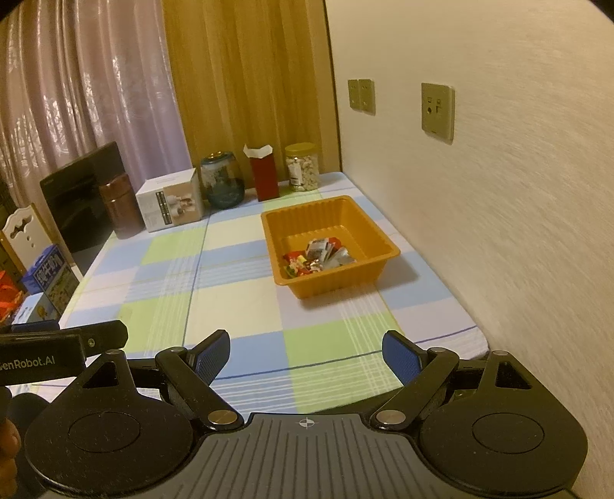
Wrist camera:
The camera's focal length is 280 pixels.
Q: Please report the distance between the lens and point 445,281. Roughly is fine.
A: 47 centimetres.
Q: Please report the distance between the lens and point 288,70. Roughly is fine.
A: 75 centimetres.
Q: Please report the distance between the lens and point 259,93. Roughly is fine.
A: 78 centimetres.
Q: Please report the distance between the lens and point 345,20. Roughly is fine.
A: 56 centimetres.
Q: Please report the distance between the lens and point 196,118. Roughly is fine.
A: 78 centimetres.
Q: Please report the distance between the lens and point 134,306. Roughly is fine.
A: 52 centimetres.
